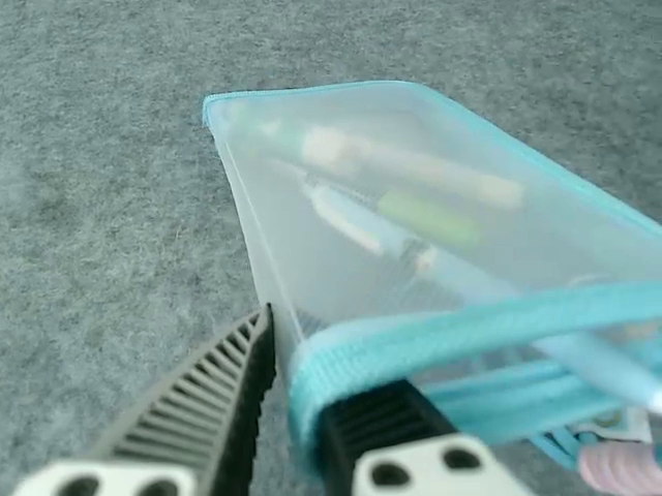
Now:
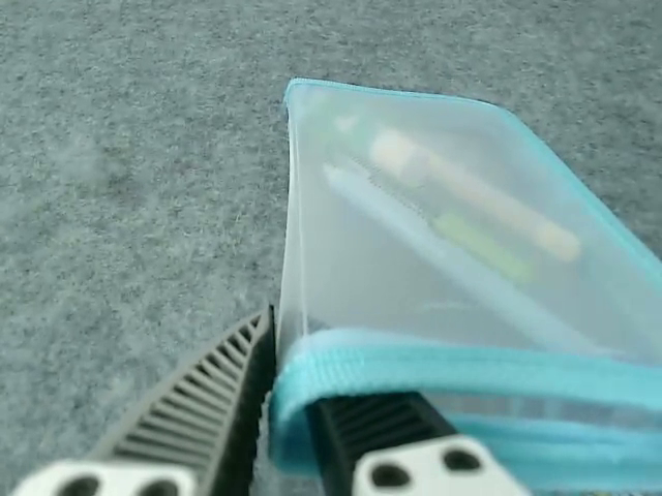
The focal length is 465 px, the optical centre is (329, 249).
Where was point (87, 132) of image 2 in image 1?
[17, 159]
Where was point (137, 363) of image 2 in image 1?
[78, 392]
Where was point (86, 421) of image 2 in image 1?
[27, 458]
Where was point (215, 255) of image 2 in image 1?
[156, 273]
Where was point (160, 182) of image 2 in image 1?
[96, 204]
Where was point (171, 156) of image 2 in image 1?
[105, 176]
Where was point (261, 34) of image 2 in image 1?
[193, 46]
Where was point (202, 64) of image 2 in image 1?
[134, 81]
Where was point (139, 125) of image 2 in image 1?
[71, 147]
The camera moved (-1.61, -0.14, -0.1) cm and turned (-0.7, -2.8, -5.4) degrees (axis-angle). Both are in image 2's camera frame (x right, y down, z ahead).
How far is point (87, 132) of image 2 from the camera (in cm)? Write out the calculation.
Match in image 1: (17, 159)
Lens distortion: small
Corrected for the turn = (17, 159) rotated by (0.7, 2.8, 5.4) degrees = (58, 129)
Shift in x = 58 − 87 = -29 px
Pixels from centre = 58 − 329 = -271 px
Depth = (focal length × move right − pixels from centre × move ahead) ÷ shift = (465 × (-1.61) − (-271) × (-0.1)) ÷ (-29) = (-748.65 − 27.1) ÷ (-29) = -775.75 ÷ (-29) = 26.8 cm
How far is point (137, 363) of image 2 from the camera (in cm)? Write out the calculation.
Match in image 1: (78, 392)
Lens distortion: small
Corrected for the turn = (78, 392) rotated by (0.7, 2.8, 5.4) degrees = (96, 360)
Shift in x = 96 − 137 = -41 px
Pixels from centre = 96 − 329 = -233 px
Depth = (focal length × move right − pixels from centre × move ahead) ÷ shift = (465 × (-1.61) − (-233) × (-0.1)) ÷ (-41) = (-748.65 − 23.3) ÷ (-41) = -771.95 ÷ (-41) = 18.8 cm
